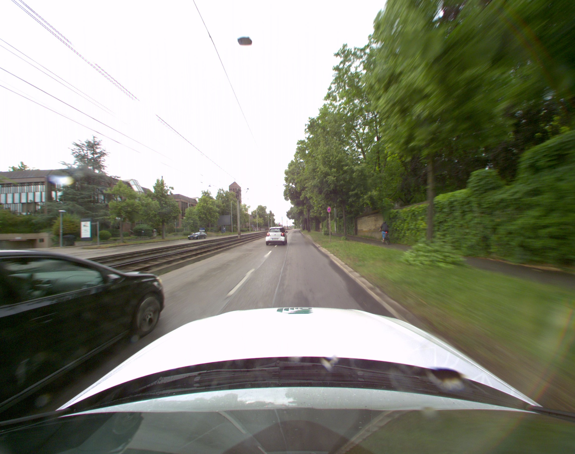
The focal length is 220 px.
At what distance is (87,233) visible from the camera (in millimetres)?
28094

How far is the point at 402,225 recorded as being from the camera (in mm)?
14378

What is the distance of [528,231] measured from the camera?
6.23 meters

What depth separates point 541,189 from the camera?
6245 millimetres

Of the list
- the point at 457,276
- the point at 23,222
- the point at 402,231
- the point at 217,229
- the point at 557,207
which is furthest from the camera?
the point at 217,229

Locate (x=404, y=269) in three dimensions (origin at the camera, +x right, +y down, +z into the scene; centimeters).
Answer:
(306, 117, 580)

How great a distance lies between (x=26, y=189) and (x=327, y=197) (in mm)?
53810

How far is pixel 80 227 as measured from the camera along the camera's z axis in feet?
94.4

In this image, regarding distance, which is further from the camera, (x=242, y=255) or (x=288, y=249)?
(x=288, y=249)

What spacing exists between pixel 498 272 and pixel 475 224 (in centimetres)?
401

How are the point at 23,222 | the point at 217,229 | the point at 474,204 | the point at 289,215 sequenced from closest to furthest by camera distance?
the point at 474,204, the point at 23,222, the point at 289,215, the point at 217,229

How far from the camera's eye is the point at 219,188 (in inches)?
2850

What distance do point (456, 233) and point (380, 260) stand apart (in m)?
4.66

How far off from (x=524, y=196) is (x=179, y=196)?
68.6 metres

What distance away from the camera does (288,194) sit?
113ft

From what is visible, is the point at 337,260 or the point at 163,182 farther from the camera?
the point at 163,182

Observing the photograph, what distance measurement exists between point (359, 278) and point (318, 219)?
57.4 metres

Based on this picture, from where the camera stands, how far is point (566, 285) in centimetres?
448

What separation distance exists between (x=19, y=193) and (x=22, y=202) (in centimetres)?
420

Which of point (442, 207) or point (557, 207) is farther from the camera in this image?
point (442, 207)

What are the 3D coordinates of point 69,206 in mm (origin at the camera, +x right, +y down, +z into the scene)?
(-29820, -2530, 28905)

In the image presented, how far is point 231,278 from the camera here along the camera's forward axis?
658cm

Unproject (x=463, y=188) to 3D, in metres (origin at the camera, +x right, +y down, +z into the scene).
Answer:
(7.77, -1.64, 9.71)
